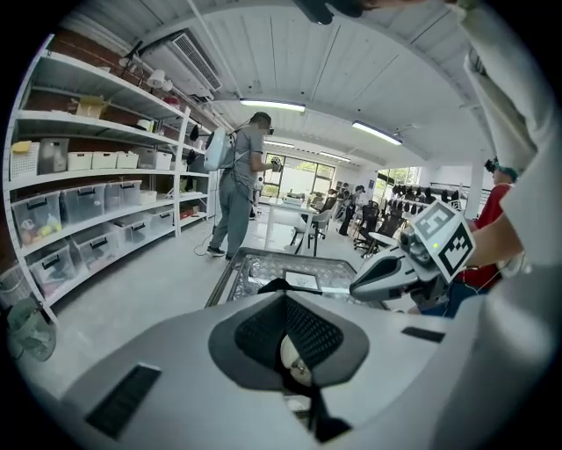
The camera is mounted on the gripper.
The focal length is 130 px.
Question: Tell me how far into the scene the surface at (x=179, y=170) sits, measured from the camera.
[a] 1.6 meters [b] 3.3 meters
Answer: a

Question: Estimate the depth separation of the surface at (x=313, y=134) relative to the surface at (x=178, y=221).
[a] 3.2 meters [b] 10.6 meters [c] 5.8 meters [d] 1.7 meters
Answer: d

Question: Find the depth of the surface at (x=342, y=165).
[a] 2.7 meters [b] 8.1 meters [c] 4.7 meters [d] 1.6 meters
Answer: c

Question: What's the camera depth reading for the surface at (x=295, y=199)?
[a] 1.8 meters [b] 1.2 meters [c] 0.8 meters [d] 0.5 meters
Answer: a

Question: Which has more distance from the camera: the surface at (x=295, y=208) or the surface at (x=378, y=291)?
[a] the surface at (x=295, y=208) [b] the surface at (x=378, y=291)
Answer: a

